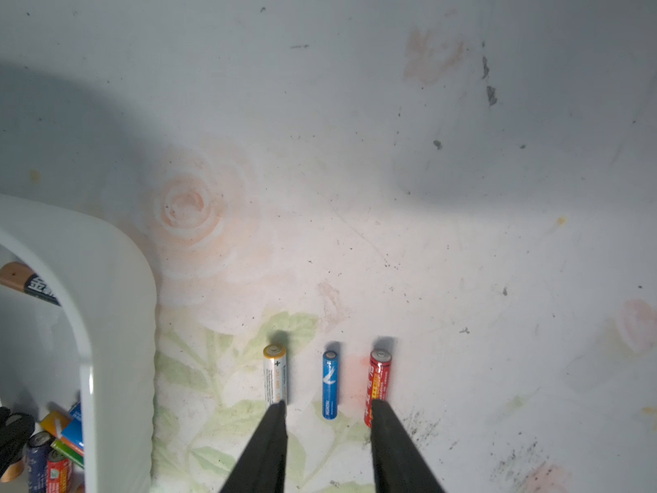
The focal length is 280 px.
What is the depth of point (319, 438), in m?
0.201
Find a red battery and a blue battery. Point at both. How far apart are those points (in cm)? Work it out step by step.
Red battery: pixel (379, 356), depth ~ 17.5 cm
Blue battery: pixel (330, 356), depth ~ 17.7 cm
Gap in the image plane ~ 3.1 cm
Depth gap = 17.7 - 17.5 = 0.2 cm
Distance = sqrt(gap in the image plane**2 + depth gap**2) = sqrt(3.1**2 + 0.2**2) = 3.1 cm
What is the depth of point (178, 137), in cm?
15.4
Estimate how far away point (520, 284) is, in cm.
16.7
